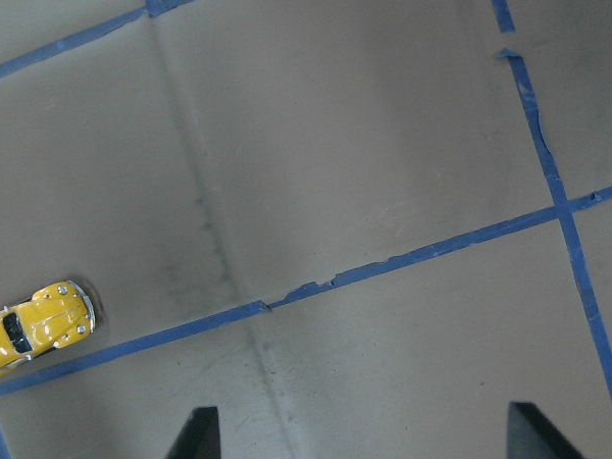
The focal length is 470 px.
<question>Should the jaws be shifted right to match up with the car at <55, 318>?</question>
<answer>no</answer>
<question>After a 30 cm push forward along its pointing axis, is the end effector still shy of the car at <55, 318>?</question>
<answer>no</answer>
